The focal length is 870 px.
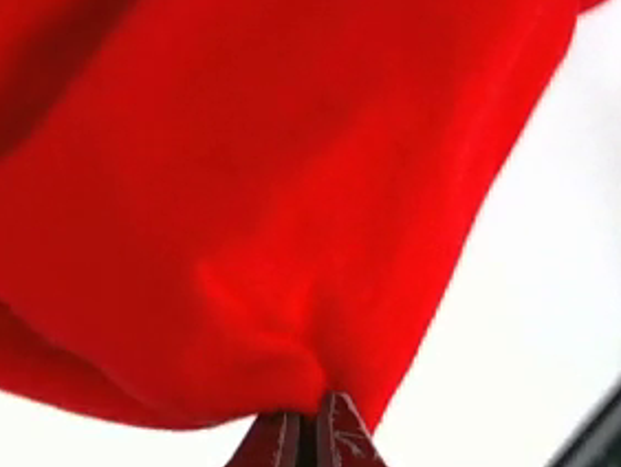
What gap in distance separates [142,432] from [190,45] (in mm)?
122

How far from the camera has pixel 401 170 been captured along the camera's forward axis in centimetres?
17.2

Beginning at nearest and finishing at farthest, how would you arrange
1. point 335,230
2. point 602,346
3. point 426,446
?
point 335,230, point 426,446, point 602,346

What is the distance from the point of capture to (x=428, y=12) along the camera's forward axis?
183 millimetres

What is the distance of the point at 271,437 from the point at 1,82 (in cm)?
11.0

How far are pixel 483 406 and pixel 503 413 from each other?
1.8 centimetres

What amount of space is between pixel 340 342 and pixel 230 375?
2.2 cm

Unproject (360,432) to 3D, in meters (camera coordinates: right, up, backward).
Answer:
(0.007, -0.028, -0.118)

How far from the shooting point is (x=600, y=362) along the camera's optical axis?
0.447 meters

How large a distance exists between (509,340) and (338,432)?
28.2 cm

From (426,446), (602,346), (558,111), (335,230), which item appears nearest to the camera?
(335,230)

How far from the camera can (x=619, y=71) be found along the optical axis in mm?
430

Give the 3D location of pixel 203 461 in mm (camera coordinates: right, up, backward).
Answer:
(-35, -73, -269)

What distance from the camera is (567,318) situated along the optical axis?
1.372 ft

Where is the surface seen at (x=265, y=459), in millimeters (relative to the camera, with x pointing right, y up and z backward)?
(-6, -29, -106)

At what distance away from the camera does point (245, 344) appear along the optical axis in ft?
0.478

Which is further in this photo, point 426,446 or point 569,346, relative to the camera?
point 569,346

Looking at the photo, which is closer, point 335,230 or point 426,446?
point 335,230

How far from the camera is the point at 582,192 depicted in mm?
416

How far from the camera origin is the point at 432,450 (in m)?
0.354

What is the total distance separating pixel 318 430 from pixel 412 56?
0.296 ft

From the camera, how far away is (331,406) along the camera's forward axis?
0.131 m
